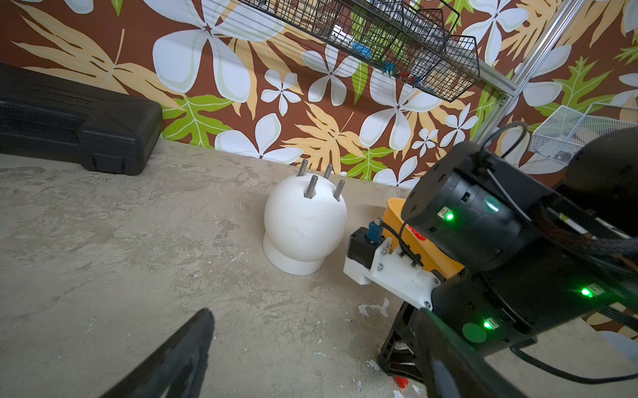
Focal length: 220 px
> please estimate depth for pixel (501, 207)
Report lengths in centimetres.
13.3 centimeters.
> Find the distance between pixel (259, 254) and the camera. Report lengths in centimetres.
31.9 centimeters.
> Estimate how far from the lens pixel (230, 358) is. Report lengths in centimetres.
20.9 centimeters.
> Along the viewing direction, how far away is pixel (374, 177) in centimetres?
77.0 centimeters.
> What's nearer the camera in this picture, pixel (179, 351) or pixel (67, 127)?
Pixel (179, 351).
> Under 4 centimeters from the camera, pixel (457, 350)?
No.
